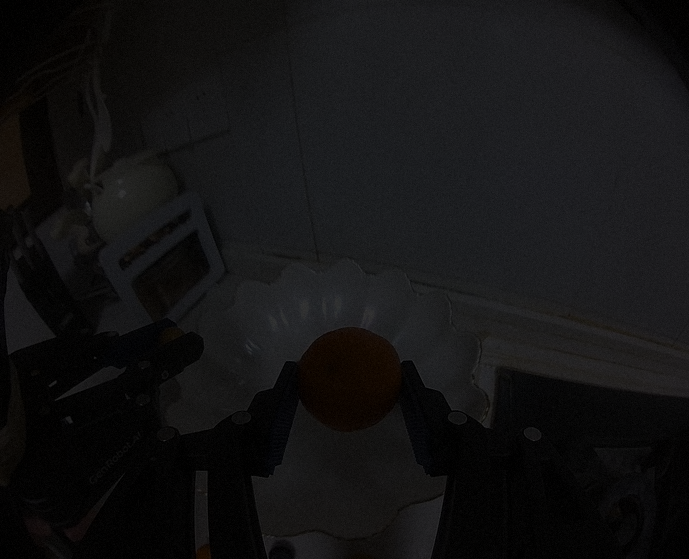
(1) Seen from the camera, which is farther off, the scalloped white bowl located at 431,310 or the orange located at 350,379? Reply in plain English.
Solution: Looks like the scalloped white bowl.
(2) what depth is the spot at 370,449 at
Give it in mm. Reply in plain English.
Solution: Close to 206 mm.
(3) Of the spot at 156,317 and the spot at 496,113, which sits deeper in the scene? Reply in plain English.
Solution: The spot at 156,317 is further away.
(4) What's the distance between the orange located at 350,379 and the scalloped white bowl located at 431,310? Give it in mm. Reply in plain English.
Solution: About 191 mm apart.
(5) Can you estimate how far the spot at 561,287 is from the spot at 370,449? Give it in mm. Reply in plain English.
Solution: I'd say 267 mm.
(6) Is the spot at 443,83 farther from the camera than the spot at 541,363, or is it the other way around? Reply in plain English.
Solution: The spot at 541,363.
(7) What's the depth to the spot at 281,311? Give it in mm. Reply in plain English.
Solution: Maybe 308 mm.
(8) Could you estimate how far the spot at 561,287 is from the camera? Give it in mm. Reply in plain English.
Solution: I'd estimate 231 mm.
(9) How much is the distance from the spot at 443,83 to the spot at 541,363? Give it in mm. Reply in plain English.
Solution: roughly 320 mm
